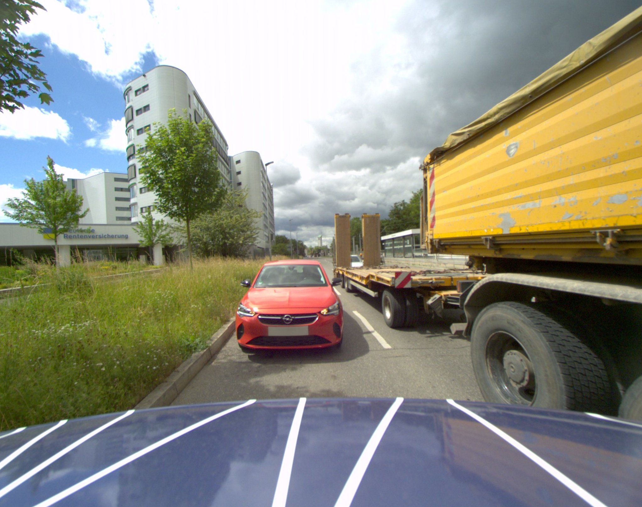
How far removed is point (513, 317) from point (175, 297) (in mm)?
6291

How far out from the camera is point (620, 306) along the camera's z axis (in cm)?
198

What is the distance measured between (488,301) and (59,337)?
6.04 meters

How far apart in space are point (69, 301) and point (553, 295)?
24.5ft

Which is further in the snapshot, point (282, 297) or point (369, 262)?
point (369, 262)

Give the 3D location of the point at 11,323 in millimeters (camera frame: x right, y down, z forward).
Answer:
(-5265, 1191, 4539)

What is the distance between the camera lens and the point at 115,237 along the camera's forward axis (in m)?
33.7

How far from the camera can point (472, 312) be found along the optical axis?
2.83m

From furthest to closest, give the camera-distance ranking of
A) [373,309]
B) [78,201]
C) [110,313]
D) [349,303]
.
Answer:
[78,201]
[349,303]
[373,309]
[110,313]

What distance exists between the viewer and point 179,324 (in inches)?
182

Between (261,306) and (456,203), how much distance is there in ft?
9.98

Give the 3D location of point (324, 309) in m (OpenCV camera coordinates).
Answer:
(0.04, 0.85, 4.32)

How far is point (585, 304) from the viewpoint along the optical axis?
208cm

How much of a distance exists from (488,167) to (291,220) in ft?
179

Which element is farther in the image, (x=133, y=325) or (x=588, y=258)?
(x=133, y=325)

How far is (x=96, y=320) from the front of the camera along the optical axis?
5.03m

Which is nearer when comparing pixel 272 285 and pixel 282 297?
pixel 282 297

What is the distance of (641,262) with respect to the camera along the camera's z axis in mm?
1483

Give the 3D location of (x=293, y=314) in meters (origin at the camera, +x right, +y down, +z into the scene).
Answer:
(-0.41, 0.89, 4.13)

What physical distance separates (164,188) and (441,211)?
9.88m

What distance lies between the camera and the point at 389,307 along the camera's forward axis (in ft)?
18.6

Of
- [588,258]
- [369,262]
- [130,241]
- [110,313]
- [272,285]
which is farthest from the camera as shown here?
[130,241]

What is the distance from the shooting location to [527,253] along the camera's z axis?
2.17 m
